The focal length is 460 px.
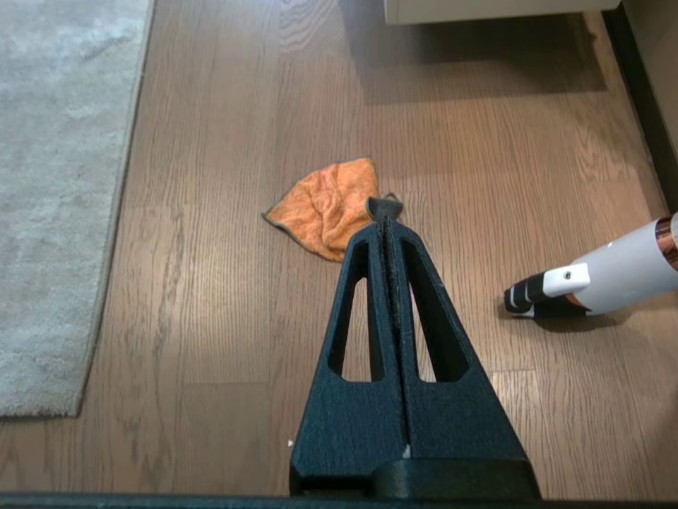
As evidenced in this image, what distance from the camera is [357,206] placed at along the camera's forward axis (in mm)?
703

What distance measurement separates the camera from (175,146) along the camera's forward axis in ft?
2.678

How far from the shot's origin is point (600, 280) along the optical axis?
529mm

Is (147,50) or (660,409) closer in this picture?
(660,409)

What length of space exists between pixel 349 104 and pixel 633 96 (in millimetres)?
503

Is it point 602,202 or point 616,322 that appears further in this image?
point 602,202

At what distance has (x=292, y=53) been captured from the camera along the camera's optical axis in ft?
2.897

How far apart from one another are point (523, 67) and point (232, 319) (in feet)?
2.281

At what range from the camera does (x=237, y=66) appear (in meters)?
0.878

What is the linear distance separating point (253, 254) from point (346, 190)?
0.597ft

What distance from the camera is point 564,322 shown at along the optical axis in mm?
654

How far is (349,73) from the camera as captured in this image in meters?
0.856

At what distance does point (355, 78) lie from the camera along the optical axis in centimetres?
85.2

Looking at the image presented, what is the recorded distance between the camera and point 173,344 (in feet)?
2.238

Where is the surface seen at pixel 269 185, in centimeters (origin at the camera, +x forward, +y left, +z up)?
(77.3, 11.9, 11.7)

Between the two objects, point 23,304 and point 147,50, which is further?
point 147,50

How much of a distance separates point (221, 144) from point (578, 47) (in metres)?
0.698

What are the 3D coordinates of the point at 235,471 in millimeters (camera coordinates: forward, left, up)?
(610, 140, -291)

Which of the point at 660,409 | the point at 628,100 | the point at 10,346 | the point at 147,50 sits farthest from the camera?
the point at 147,50

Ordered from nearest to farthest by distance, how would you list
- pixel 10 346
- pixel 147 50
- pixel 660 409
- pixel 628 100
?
1. pixel 660 409
2. pixel 10 346
3. pixel 628 100
4. pixel 147 50

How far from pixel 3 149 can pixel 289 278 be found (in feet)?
1.946

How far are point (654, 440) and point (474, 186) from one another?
17.25 inches

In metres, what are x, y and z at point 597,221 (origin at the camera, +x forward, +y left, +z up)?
(0.715, -0.412, 0.053)
